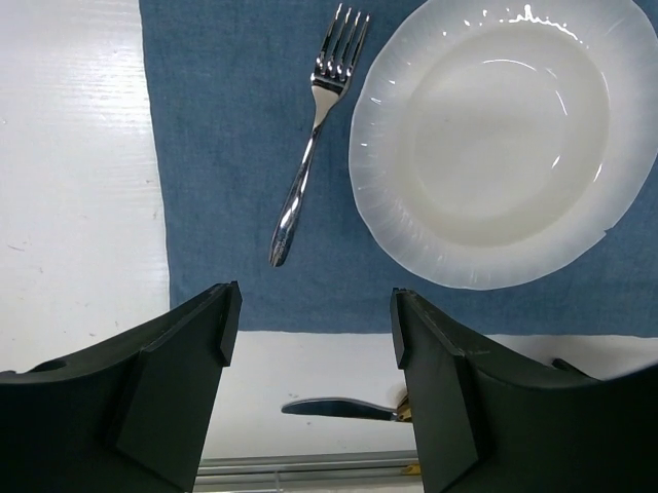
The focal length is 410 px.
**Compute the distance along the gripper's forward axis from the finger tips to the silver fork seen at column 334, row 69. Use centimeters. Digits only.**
18.1

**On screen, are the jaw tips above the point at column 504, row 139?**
No

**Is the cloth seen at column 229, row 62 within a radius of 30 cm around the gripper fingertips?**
Yes

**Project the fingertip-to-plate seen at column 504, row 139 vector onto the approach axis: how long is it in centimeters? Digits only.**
16.4

